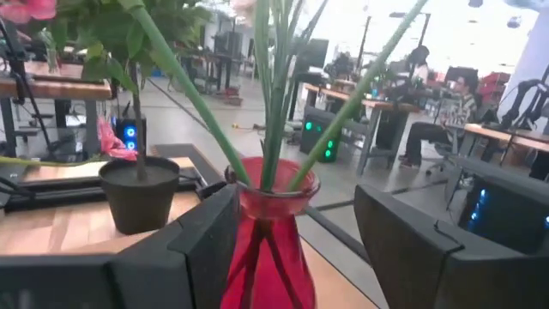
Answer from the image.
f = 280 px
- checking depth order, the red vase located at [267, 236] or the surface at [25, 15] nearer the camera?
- The red vase located at [267, 236]
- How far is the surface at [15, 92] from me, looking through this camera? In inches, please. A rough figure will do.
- About 52 in
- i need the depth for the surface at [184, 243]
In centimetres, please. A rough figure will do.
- About 6 cm
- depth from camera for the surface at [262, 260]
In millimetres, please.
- About 134 mm
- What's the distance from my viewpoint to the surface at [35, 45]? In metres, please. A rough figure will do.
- About 1.60 m
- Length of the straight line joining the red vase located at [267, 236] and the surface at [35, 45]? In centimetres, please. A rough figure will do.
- About 212 cm
